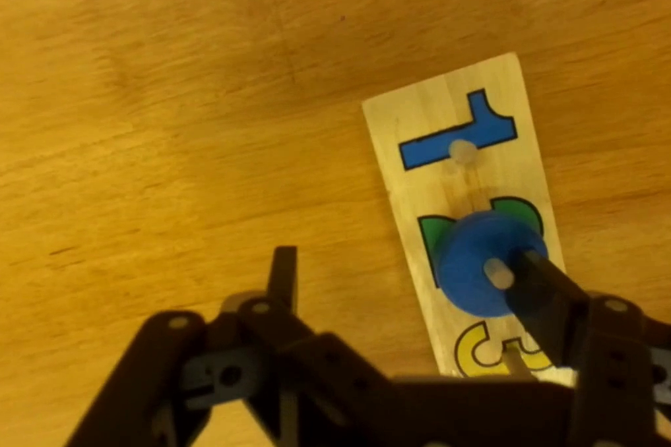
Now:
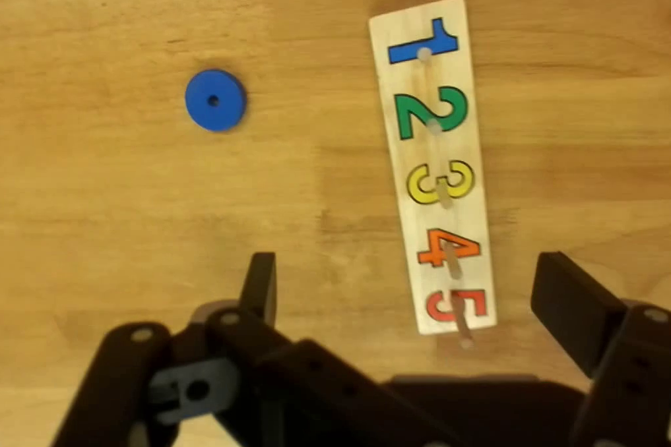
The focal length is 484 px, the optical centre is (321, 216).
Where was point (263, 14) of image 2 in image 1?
[185, 193]
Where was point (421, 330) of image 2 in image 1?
out of view
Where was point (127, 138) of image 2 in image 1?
[17, 394]
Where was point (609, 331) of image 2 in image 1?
on the gripper
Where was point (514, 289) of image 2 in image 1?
out of view
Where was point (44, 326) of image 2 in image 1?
out of view
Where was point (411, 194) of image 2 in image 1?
hidden
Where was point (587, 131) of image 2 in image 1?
out of view
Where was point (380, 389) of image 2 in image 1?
on the gripper
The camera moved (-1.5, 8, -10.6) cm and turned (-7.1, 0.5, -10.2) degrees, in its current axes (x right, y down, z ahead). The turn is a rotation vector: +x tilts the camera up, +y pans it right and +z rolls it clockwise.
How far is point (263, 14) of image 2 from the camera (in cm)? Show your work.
Same point in image 1: (185, 193)
Lens distortion: small
Without the rotation = (185, 193) rotated by (7.1, -0.5, 10.2) degrees = (190, 108)
Shift in y = 108 − 14 = 94 px
Pixels from centre = 108 − 216 = -108 px
Depth = (focal length × move down − pixels from centre × move ahead) / shift = (484 × 8 − (-108) × (-10.6)) / 94 = (3872 − 1144.8) / 94 = 2727.2 / 94 = 29.0 cm
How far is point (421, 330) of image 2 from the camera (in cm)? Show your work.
Same point in image 1: out of view, so can't triangulate
Depth ≈ 35.0 cm
